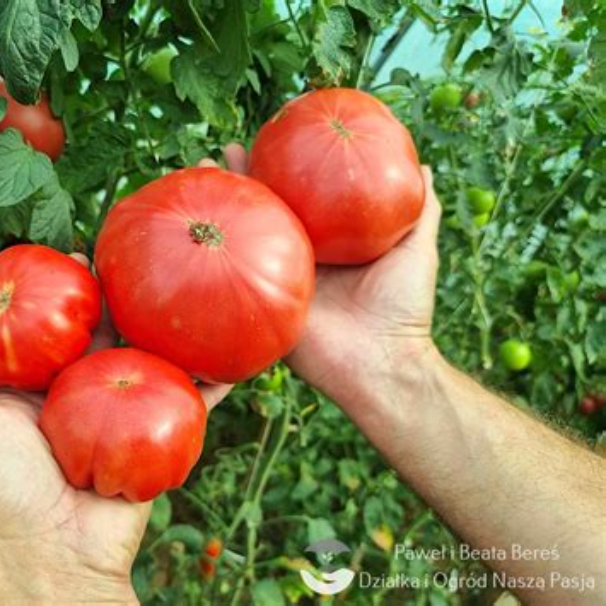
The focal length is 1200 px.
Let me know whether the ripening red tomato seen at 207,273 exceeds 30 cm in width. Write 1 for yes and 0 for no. 0
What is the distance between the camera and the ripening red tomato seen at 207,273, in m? 0.793 m
